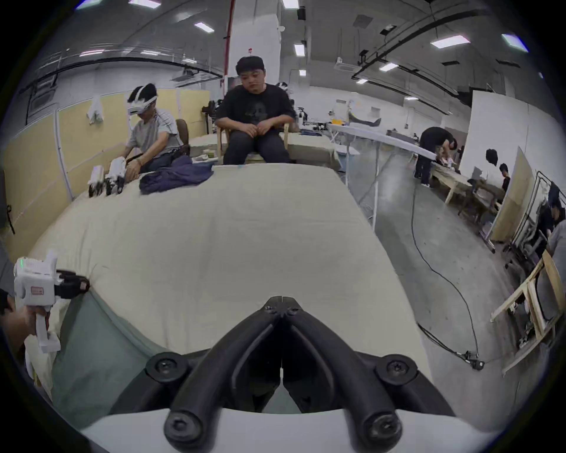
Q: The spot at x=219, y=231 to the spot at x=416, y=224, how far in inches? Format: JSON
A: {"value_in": 70.8}
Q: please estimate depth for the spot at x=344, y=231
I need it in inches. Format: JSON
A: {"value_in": 15.7}
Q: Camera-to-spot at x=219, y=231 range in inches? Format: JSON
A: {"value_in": 15.1}
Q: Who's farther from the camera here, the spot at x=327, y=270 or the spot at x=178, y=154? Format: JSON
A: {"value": "spot at x=178, y=154"}
